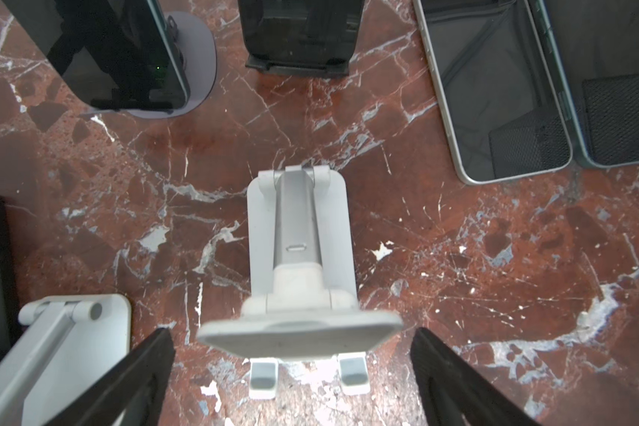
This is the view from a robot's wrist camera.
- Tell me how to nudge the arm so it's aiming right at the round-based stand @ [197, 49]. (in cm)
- It needs 7.0 cm left and 9.7 cm up.
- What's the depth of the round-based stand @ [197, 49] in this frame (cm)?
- Depth: 19.5 cm.
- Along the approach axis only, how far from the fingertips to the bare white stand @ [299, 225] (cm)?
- The bare white stand @ [299, 225] is 4.3 cm ahead.
